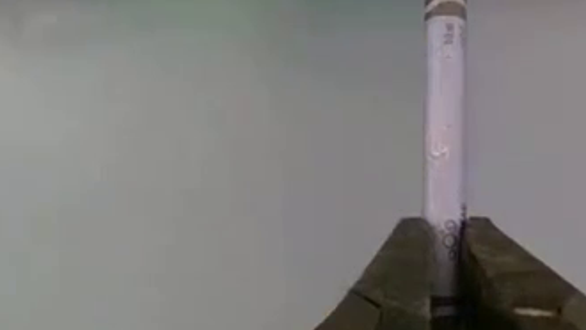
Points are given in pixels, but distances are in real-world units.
Input: What's the as-the-crow-flies distance from the point at (2, 117) to the point at (350, 82)? Tell me briefly.
Output: Roughly 15.6 cm.
Input: Which of these two is further from the camera: the point at (189, 48), the point at (261, 325)? Answer in a sentence.
Output: The point at (189, 48) is more distant.
Input: between the point at (36, 130) and the point at (379, 224) which is further from camera
Answer in a sentence.
Output: It's the point at (36, 130).
Input: Can you tell how far the point at (2, 117) is from the camera? Answer in a sentence.
Output: I'd estimate 28.1 cm.
